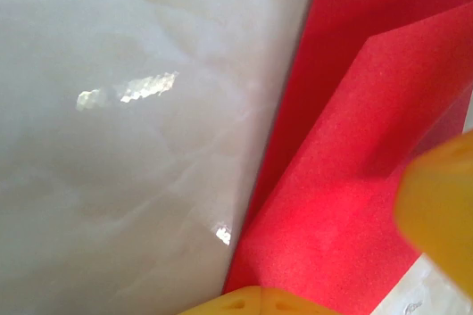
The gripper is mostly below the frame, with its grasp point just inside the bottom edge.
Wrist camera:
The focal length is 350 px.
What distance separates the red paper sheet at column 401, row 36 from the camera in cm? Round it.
10

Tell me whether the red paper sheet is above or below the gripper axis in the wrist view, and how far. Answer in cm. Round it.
up 6

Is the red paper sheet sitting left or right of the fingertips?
right

